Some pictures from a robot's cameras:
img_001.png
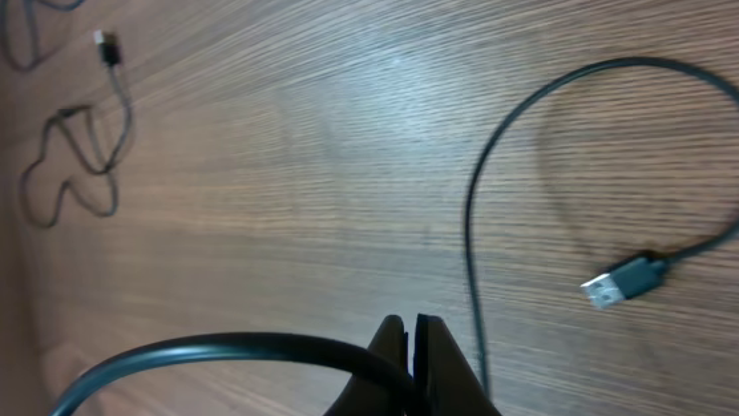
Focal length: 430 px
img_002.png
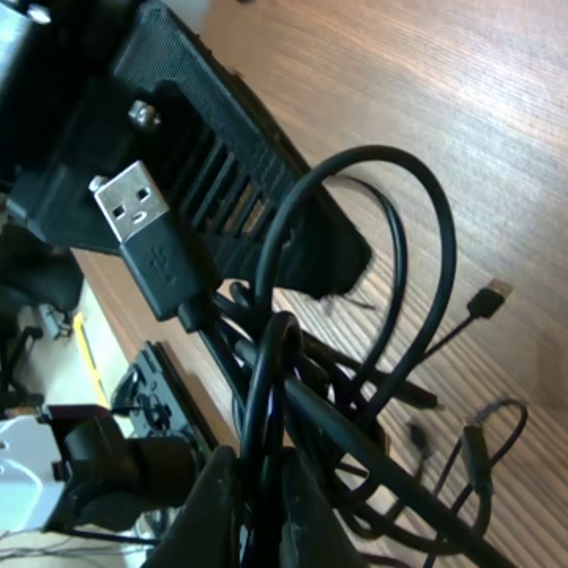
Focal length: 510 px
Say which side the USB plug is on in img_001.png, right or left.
right

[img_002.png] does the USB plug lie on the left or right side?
left

